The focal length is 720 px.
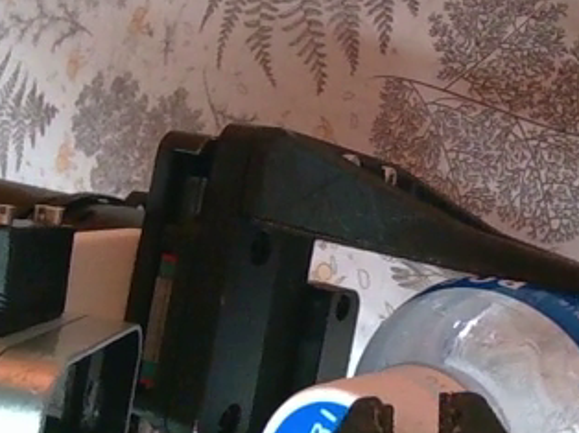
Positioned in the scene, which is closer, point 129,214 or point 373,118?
point 129,214

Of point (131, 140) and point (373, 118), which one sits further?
point (131, 140)

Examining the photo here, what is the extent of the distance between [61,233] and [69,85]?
1.185ft

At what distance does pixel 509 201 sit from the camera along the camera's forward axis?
0.262 meters

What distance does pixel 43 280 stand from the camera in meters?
0.125

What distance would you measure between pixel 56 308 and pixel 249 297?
0.153ft

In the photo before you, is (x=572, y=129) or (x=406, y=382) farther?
(x=572, y=129)

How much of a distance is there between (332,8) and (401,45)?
46 mm

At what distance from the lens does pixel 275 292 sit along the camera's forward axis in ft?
0.575

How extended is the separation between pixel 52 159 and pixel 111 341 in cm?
36.5

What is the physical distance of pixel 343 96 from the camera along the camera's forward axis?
321mm

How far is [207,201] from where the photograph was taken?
162 millimetres

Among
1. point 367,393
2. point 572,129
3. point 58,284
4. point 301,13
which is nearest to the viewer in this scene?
point 367,393

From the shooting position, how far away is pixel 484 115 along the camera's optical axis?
0.273m

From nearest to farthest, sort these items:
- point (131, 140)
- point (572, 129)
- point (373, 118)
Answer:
1. point (572, 129)
2. point (373, 118)
3. point (131, 140)

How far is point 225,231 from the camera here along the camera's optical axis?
15.9 cm

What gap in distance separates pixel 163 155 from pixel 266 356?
0.053 metres

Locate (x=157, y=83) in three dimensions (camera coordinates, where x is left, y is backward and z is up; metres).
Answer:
(0.071, -0.410, 0.074)

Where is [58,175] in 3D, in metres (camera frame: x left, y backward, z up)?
(0.139, -0.465, 0.025)

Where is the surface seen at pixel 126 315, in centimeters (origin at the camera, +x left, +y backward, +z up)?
(3.4, -16.3, -2.1)

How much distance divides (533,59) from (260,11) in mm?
153

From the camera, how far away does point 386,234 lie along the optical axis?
0.488 feet

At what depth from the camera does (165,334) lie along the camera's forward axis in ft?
0.533
